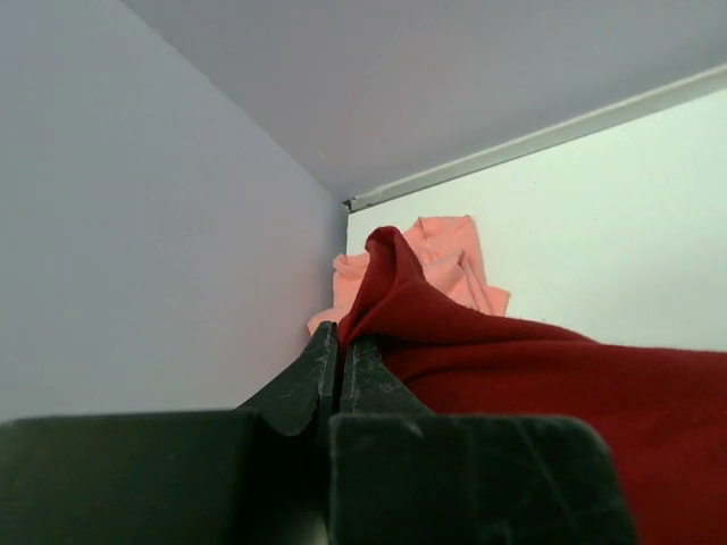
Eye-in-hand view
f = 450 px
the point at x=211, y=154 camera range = 54.2 cm
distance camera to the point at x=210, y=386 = 47.0 cm
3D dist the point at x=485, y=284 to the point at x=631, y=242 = 16.7 cm
